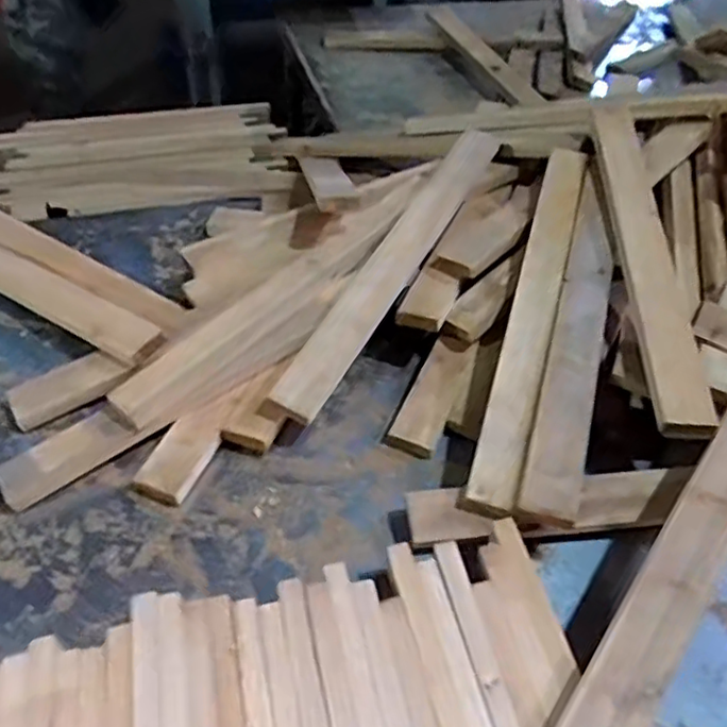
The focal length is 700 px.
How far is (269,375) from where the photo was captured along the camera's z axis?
2.569 feet

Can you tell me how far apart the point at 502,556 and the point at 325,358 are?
0.275 metres

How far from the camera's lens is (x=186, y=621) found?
560 mm

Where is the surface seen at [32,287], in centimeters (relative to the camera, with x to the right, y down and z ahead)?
(-40.4, -9.3, 86.1)

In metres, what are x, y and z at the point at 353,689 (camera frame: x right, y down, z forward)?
(-0.007, 0.243, 0.527)

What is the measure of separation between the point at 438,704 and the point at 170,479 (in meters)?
0.337

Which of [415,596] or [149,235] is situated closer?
[415,596]

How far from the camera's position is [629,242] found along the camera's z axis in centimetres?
82.5

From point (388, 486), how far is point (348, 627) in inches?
7.14

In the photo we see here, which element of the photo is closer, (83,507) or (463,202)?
(83,507)

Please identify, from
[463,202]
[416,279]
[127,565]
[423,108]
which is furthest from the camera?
[423,108]

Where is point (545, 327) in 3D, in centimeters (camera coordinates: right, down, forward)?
(19.8, -3.9, 75.4)

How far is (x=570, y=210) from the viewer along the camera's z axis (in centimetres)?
83.4

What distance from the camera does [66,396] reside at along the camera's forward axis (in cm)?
78.6

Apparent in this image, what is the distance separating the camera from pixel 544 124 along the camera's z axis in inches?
41.28

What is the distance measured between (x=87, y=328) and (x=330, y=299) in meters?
0.282

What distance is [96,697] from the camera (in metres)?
0.526

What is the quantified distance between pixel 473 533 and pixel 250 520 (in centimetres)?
21.7

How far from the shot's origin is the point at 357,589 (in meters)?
0.583

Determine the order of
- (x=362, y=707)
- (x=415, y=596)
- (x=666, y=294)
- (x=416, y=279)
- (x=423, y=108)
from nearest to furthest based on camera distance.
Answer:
(x=362, y=707), (x=415, y=596), (x=666, y=294), (x=416, y=279), (x=423, y=108)

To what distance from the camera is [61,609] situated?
62.3 centimetres

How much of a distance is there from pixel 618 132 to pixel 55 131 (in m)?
1.155

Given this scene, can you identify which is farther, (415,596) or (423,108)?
(423,108)
